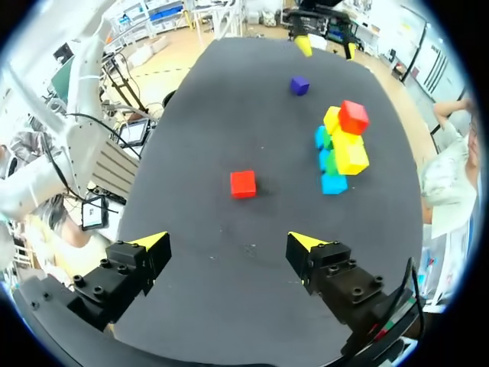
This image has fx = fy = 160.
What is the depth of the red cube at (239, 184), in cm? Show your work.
Physical size ≈ 3.1 cm
Endpoints: (231, 186), (255, 183)
Apparent size = √((255 - 231)² + (186 - 183)²) = 24 px
Depth = focal length · physical size / apparent size = 160 · 3.1 / 24 = 20.7 cm
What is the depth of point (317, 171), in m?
0.24
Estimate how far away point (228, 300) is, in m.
0.18
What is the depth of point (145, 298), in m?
0.18
